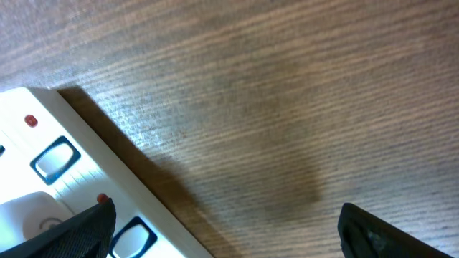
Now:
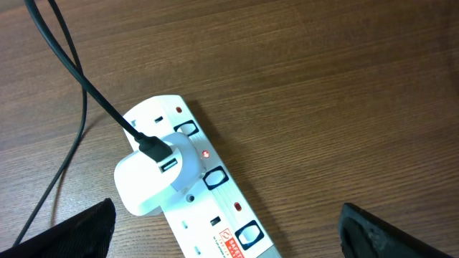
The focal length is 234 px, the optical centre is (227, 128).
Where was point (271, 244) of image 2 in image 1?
out of view
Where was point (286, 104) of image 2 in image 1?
[301, 52]
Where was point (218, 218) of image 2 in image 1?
out of view
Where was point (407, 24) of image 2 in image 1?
out of view
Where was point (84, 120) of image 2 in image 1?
out of view
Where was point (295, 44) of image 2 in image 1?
out of view
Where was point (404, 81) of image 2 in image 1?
out of view
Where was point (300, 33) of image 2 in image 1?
out of view
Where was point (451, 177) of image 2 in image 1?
out of view
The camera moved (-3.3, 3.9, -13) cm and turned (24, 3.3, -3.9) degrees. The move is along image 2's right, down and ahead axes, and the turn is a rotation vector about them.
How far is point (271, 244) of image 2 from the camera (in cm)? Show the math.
In image 1: out of view, so can't triangulate
Estimated depth ≈ 17.9 cm
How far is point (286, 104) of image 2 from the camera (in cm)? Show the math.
In image 1: (301, 52)
Lens distortion: small
Corrected for the turn = (301, 52) rotated by (-24, -3.3, 3.9) degrees = (285, 157)
Shift in y = 157 - 104 = 53 px
Pixels from centre = 157 - 128 = 29 px
Depth = (focal length · move down - pixels from centre · move ahead) / shift = (234 · 3.9 - 29 · (-13)) / 53 = (912.6 - (-377)) / 53 = 1289.6 / 53 = 24.3 cm
